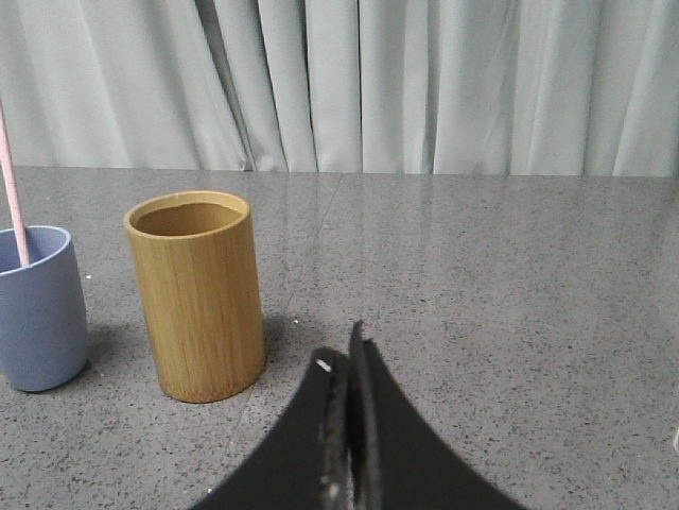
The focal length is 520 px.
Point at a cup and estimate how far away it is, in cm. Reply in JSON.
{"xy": [192, 243], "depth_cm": 31.8}
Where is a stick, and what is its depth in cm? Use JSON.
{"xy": [19, 222], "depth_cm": 38.1}
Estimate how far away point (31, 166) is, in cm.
89.8
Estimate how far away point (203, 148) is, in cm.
85.1
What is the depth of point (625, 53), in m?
0.703
